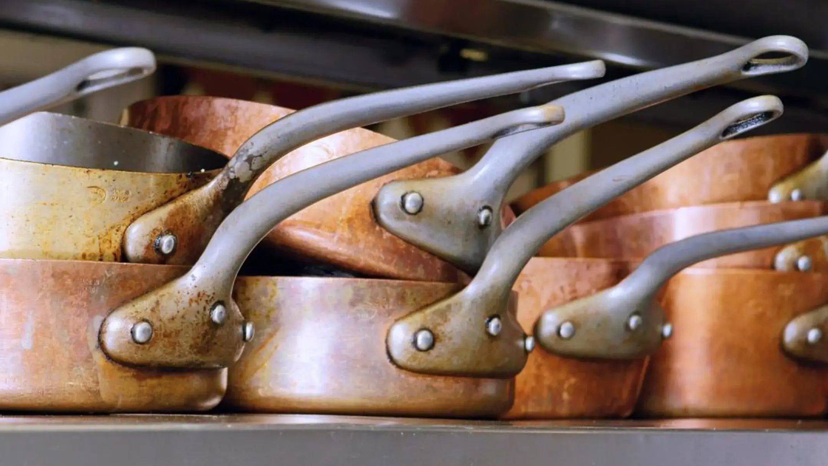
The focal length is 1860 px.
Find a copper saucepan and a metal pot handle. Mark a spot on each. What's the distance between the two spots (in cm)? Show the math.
Copper saucepan: pixel (121, 197), depth: about 77.2 cm
Metal pot handle: pixel (303, 133), depth: about 78.2 cm
Gap in the image plane: about 8.0 cm
Depth gap = 78.2 - 77.2 = 1.0 cm
Distance = sqrt(gap in the image plane^2 + depth gap^2) = sqrt(8.0^2 + 1.0^2) = 8.1 cm
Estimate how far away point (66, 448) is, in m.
0.654
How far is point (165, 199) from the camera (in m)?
0.784
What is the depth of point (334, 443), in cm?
70.9
